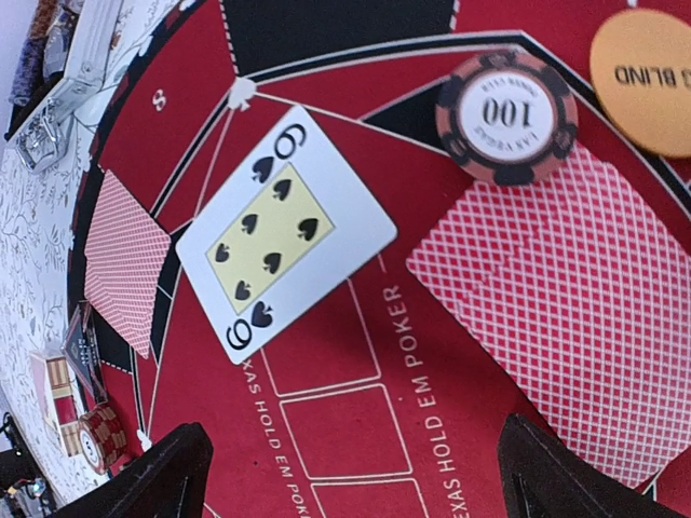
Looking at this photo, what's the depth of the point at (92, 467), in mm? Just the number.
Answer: 182
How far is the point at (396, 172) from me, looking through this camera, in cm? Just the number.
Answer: 11.2
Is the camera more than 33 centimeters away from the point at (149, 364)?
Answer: No
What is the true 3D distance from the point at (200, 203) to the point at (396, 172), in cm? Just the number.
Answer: 8.9
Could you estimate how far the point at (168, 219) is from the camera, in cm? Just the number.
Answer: 16.2
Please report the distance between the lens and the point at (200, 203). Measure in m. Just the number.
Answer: 0.152
